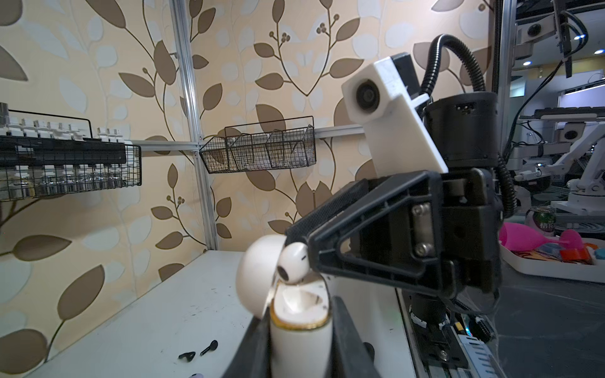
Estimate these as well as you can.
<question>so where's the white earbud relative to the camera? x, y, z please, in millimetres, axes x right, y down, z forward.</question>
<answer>(-4, 29, 88)</answer>
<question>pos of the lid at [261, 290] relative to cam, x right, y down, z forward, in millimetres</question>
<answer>(-15, 35, 77)</answer>
